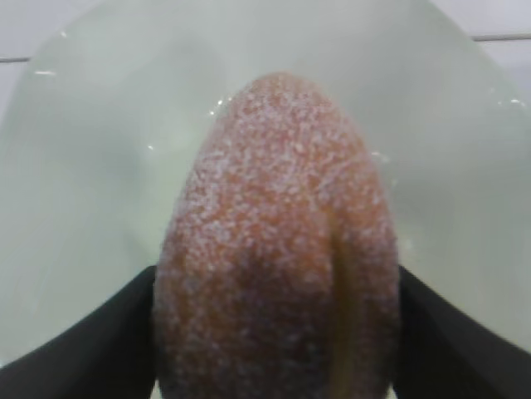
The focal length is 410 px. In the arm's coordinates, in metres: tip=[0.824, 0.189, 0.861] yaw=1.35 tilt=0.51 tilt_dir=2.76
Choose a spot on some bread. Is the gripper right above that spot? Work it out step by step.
Bread: pixel (277, 283)
Going straight down, the gripper lands at: (273, 293)
Gap right in the picture ≈ -0.004 m
Gap up in the picture ≈ 0.007 m
Picture right, in the arm's axes = (cos(yaw), sin(yaw)) = (cos(1.35), sin(1.35)) = (0.219, 0.976)
Picture up, in the arm's axes = (-sin(yaw), cos(yaw)) = (-0.976, 0.219)
Move = gap right × picture right + gap up × picture up = -0.004 × (0.219, 0.976) + 0.007 × (-0.976, 0.219) = (-0.008, -0.002) m
Target = tip + move = (0.824, 0.189) + (-0.008, -0.002) = (0.816, 0.187) m
Length of the move = √((-0.008)² + (-0.002)²) = 0.008 m
Lined up (within 0.02 m)? 0.008 < 0.02, so yes
